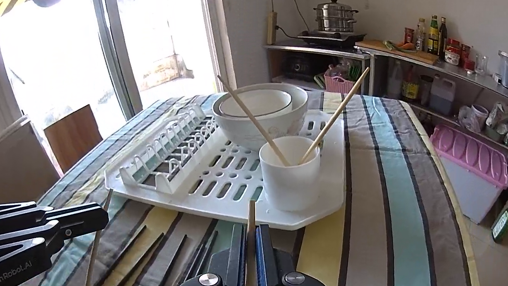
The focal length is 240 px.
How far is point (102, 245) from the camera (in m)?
0.268
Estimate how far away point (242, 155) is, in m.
0.383
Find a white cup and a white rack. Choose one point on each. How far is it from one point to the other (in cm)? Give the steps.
White cup: pixel (291, 189), depth: about 24.7 cm
White rack: pixel (186, 168), depth: about 35.4 cm
Gap in the image plane: about 14.1 cm
Depth gap = 35.4 - 24.7 = 10.7 cm
Straight-line distance = sqrt(gap in the image plane^2 + depth gap^2) = sqrt(14.1^2 + 10.7^2) = 17.7 cm
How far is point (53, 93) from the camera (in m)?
0.885
